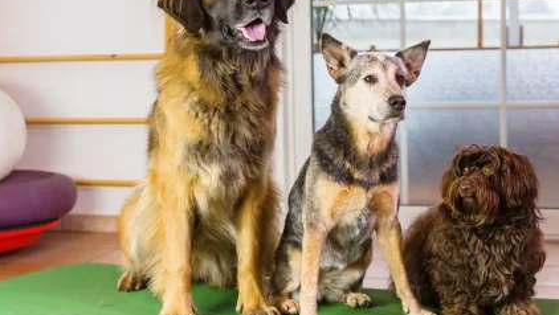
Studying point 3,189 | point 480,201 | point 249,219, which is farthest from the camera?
point 3,189

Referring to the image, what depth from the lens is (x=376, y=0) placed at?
4.14 meters

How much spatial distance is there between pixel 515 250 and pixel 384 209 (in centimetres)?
36

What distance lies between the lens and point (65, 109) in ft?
14.7

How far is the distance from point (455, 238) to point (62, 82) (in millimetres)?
3143

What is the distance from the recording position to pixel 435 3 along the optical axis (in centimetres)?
404

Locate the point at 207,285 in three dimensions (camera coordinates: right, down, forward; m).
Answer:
(-0.24, 0.42, 2.49)

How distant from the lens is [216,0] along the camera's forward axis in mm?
2023

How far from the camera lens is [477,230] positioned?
6.27ft

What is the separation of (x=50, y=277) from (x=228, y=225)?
0.83 metres

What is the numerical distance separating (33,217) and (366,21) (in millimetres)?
2061

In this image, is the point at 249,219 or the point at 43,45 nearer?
the point at 249,219

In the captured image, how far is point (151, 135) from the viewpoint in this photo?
2295mm

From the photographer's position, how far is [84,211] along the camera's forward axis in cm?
456

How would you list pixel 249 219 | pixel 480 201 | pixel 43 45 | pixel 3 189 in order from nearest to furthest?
pixel 480 201 < pixel 249 219 < pixel 3 189 < pixel 43 45

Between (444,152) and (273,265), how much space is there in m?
2.06

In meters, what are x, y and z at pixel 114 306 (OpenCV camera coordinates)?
(-0.50, 0.45, 2.29)

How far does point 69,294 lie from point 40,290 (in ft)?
0.40

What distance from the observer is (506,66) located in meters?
3.94

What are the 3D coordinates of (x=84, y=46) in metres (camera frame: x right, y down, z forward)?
(-1.13, -0.64, 4.39)

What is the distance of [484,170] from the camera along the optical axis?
1867 millimetres

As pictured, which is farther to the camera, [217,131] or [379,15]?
[379,15]

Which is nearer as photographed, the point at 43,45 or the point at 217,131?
the point at 217,131
